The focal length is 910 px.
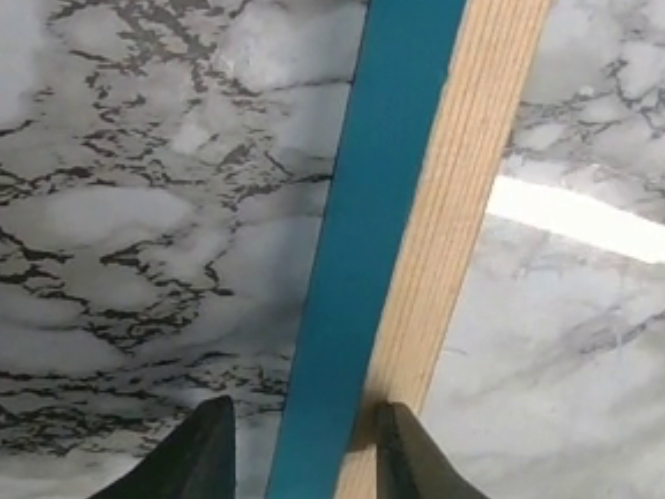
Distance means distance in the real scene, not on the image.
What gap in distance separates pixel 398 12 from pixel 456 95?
0.014 metres

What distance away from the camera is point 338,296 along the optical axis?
149 millimetres

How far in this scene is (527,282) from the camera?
0.184m

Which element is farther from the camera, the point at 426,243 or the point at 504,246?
the point at 504,246

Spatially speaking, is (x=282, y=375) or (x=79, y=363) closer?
(x=79, y=363)

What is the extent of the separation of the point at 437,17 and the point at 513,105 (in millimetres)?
20

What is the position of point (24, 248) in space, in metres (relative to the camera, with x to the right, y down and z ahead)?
(-0.041, 0.000, 0.122)

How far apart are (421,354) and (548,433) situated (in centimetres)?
8.3

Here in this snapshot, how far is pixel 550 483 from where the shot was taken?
0.772 ft

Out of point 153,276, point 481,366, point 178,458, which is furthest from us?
point 481,366

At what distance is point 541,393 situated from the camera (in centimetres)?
20.9

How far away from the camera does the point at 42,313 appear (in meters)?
0.129

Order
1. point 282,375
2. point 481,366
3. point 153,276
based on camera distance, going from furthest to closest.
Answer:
point 481,366, point 282,375, point 153,276

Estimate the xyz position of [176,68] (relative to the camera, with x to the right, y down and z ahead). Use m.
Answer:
(-0.020, -0.024, 0.120)

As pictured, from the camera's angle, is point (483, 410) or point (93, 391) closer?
point (93, 391)

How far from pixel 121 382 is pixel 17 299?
24 millimetres

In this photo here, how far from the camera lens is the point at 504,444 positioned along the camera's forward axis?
0.213 metres

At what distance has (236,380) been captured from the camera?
156 millimetres

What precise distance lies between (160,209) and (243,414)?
48 mm

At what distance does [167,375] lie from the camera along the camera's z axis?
147 mm

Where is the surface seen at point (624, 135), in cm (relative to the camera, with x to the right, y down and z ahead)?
(5.6, -2.2, 17.5)

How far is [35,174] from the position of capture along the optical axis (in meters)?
0.118
